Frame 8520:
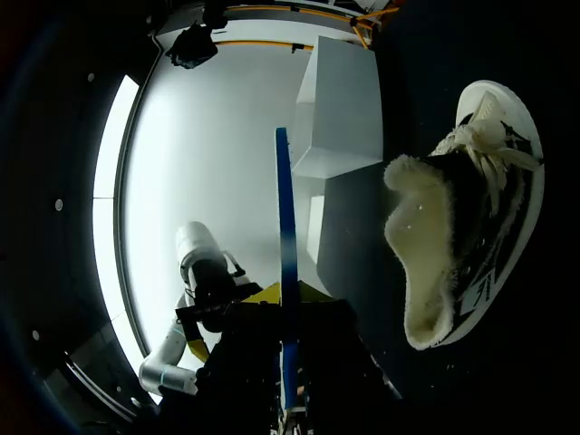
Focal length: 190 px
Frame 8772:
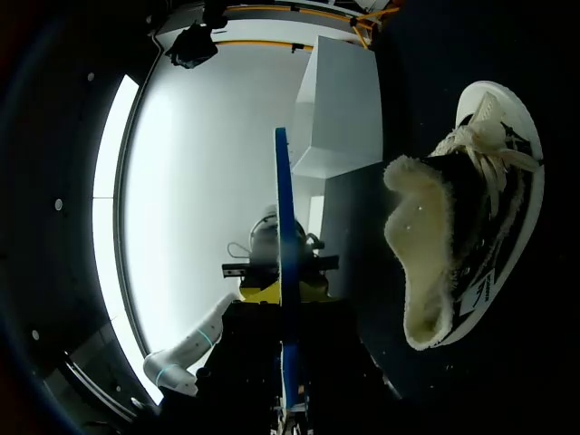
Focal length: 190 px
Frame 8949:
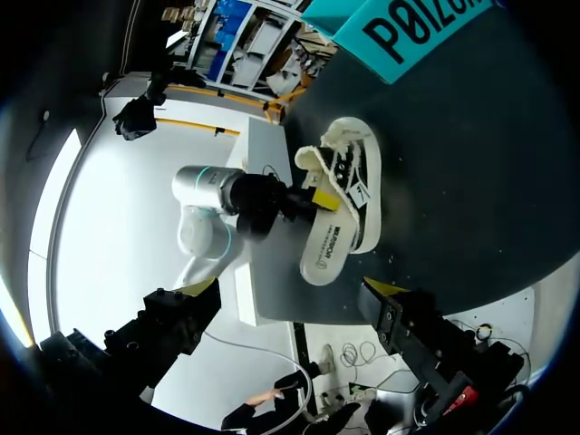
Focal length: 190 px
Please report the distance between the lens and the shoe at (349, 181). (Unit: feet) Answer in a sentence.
The camera depth at the shoe at (349, 181) is 0.9ft.
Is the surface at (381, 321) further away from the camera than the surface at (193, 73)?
No
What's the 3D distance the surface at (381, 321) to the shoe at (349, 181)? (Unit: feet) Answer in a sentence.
Between the surface at (381, 321) and the shoe at (349, 181), the distance is 0.7ft.
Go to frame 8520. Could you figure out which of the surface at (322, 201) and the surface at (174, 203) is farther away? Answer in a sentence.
Comparing how far the surface at (322, 201) and the surface at (174, 203) are from the camera, the farther is the surface at (174, 203).
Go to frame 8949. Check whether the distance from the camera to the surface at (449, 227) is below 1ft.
Yes
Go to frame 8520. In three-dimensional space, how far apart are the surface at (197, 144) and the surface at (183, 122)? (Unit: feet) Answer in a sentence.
Measured in 3D, the distance from the surface at (197, 144) to the surface at (183, 122) is 0.9ft.
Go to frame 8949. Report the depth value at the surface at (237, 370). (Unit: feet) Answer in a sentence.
The surface at (237, 370) sits 4.0ft from the camera.
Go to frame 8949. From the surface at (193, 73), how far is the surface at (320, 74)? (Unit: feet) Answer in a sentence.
The real-world distance between the surface at (193, 73) and the surface at (320, 74) is approximately 6.0ft.
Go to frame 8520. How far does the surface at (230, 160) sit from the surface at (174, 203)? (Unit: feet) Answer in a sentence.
The surface at (230, 160) lies at a distance from the surface at (174, 203) of about 2.1ft.
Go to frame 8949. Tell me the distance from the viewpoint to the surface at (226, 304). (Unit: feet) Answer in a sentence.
The surface at (226, 304) lies at roughly 4.7ft from the camera.
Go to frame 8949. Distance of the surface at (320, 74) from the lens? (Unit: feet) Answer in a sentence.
From where the picture was taken, the surface at (320, 74) is about 1.6ft away.
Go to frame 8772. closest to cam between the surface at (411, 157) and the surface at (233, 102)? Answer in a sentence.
Weighing the surface at (411, 157) against the surface at (233, 102) for camera distance, the nearer is the surface at (411, 157).
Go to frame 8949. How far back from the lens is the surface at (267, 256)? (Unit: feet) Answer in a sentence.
The surface at (267, 256) has a depth from the camera of 2.2ft.
